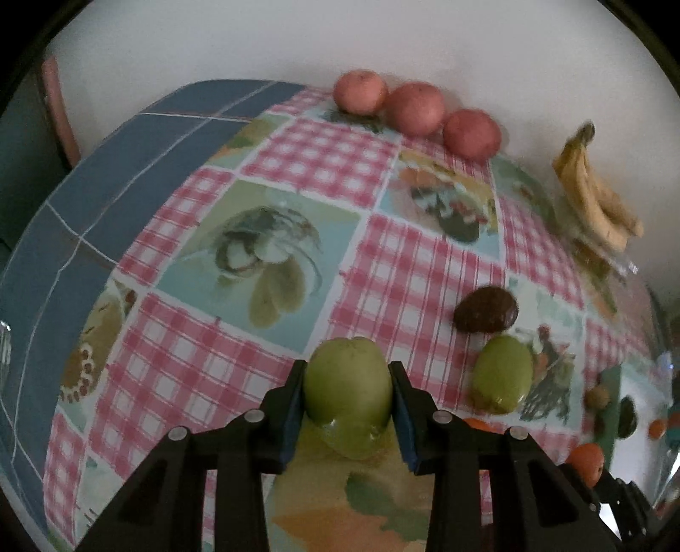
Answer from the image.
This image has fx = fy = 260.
How far is the spot at pixel (369, 396) from where the picture was taken?
Around 8.8 centimeters.

Estimate the camera's range to the spot at pixel (332, 371).
I'd say 9.0 centimeters.

Judging from the image, how far is the spot at pixel (472, 293) from the spot at pixel (332, 371)?
Approximately 11.7 centimeters.

The spot at pixel (197, 121) — depth?
Around 24.6 centimeters.

Please report the distance between the lens and the spot at pixel (472, 293).
The depth is 15.9 centimeters.

How far is the spot at pixel (296, 208) from me, looking through this camera?
Maybe 19.1 centimeters.

Report the depth value at the spot at pixel (335, 405).
The camera is 8.5 centimeters from the spot at pixel (335, 405).

How far back from the lens is the spot at pixel (253, 336)?
Around 14.6 centimeters.

